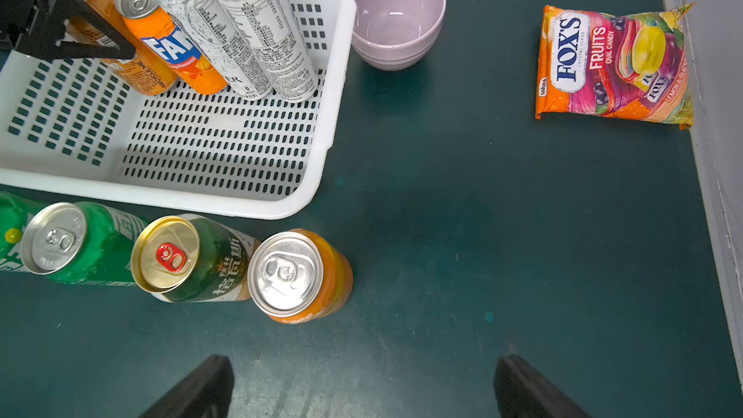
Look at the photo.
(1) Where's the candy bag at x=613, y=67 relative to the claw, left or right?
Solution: Right
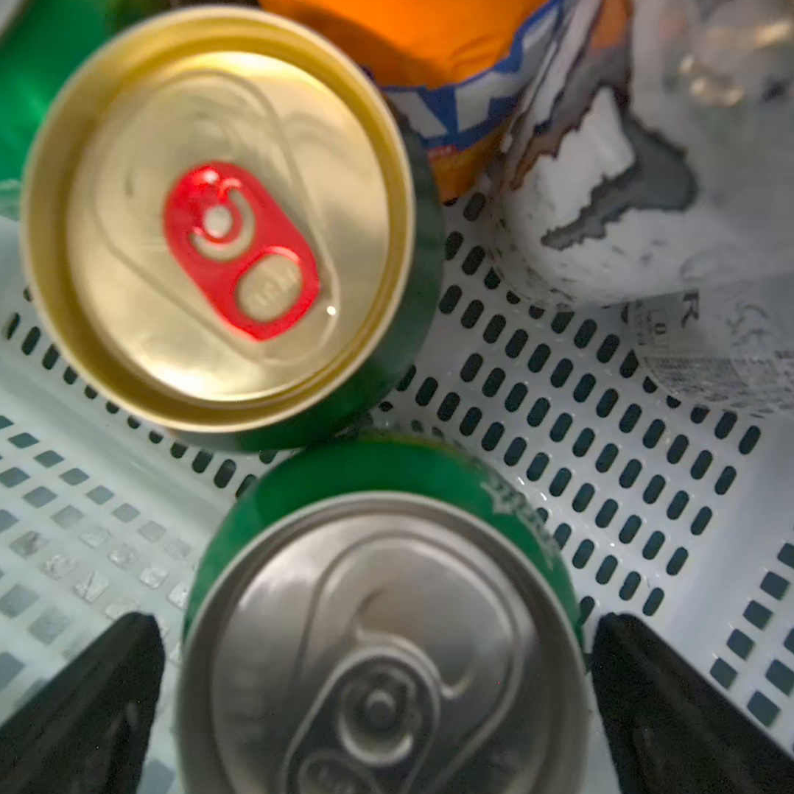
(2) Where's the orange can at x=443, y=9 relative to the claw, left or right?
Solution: Right
